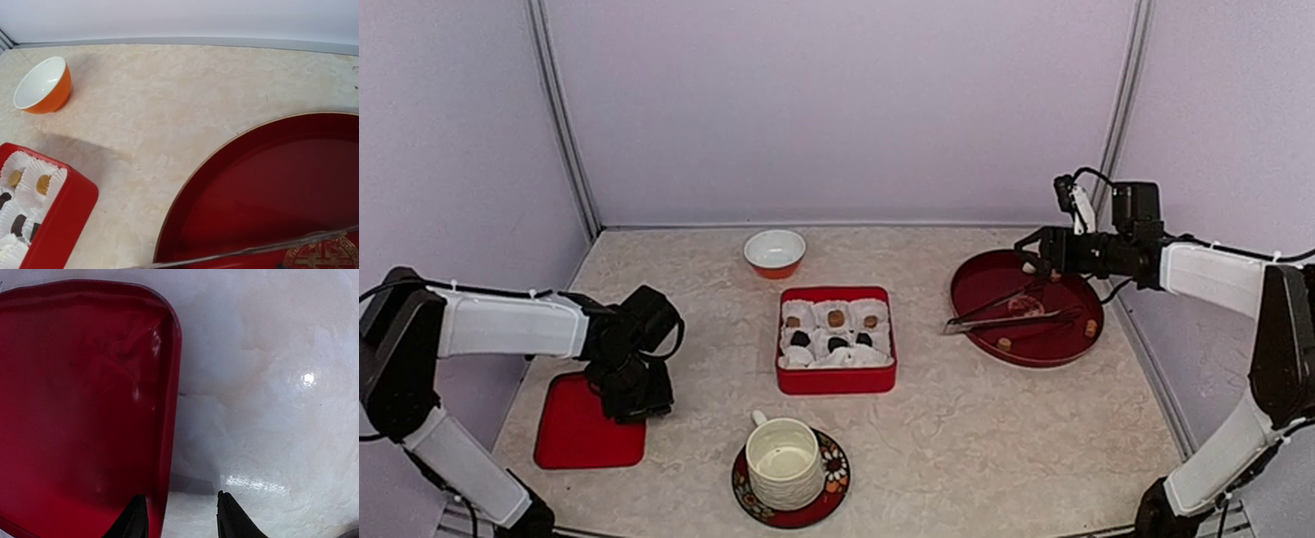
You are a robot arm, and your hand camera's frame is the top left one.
**The gold round emblem seen at (321, 255) closer than the round red tray seen at (269, 185)? Write 1 for yes and 0 for no.**
1

**Is the point at (244, 188) farther from the camera than the point at (22, 49)? Write 1 for yes and 0 for no.**
0

**I want the depth gap: how far behind the point at (9, 144) is the point at (125, 18)? I need it in cm.**
11.3 cm

**How far is the gold round emblem seen at (321, 255) located from the point at (9, 144)? I need it in cm.**
42.7 cm

**The point at (239, 17) or the point at (271, 164): which one is nearer the camera?**
the point at (271, 164)

**How far back from the lens is the point at (227, 47)? I need it in cm.**
41.5 cm

**How far off is the point at (244, 188) from the round red tray seen at (269, 185)? I need it in cm.**
2.5 cm

